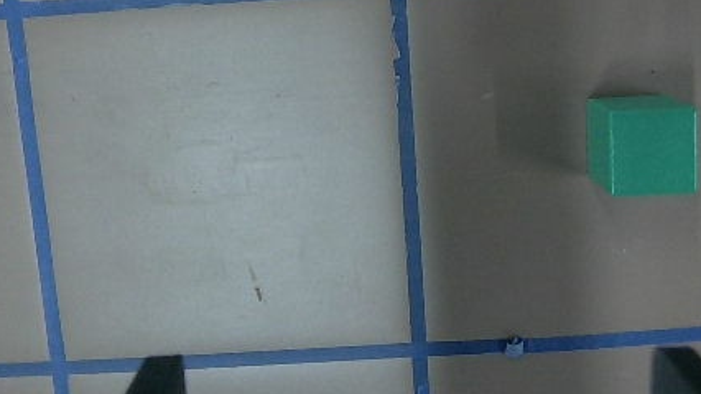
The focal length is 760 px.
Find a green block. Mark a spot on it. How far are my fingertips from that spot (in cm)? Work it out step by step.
Where the fingertips would meet: pixel (412, 367), depth ≈ 16.0 cm
Green block: pixel (639, 136), depth ≈ 42.9 cm
Ahead = object depth − fingertip depth = 42.9 − 16.0 = 26.9 cm
Right of the fingertips ≈ 14.8 cm
Down from the fingertips ≈ -3.2 cm
Distance = √(ahead² + right² + down²) = √(26.9² + 14.8² + (-3.2)²) = 30.9 cm
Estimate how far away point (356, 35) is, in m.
0.471
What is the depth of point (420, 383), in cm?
50.4
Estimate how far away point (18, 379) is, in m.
0.513
